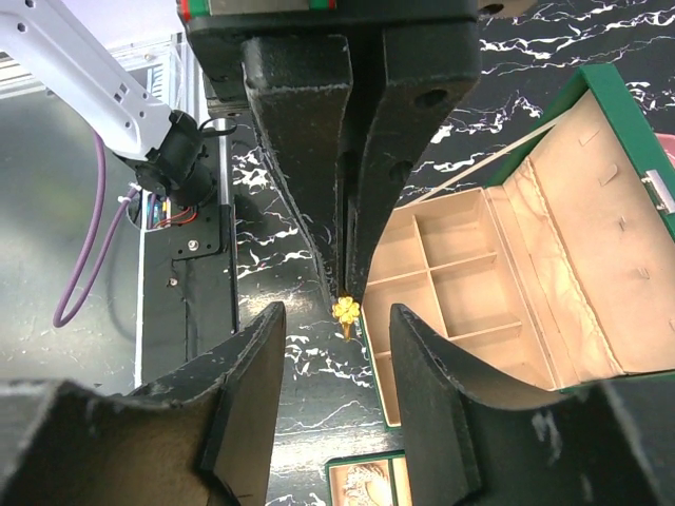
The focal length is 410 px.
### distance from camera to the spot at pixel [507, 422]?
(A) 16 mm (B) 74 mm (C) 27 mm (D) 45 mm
D

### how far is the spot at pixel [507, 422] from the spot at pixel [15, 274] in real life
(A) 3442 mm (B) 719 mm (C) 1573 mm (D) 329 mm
B

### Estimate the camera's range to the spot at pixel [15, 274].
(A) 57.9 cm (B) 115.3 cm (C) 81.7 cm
A

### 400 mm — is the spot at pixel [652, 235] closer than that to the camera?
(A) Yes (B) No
A

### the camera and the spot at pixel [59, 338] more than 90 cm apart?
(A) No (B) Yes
A

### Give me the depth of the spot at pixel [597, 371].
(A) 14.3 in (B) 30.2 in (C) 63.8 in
A

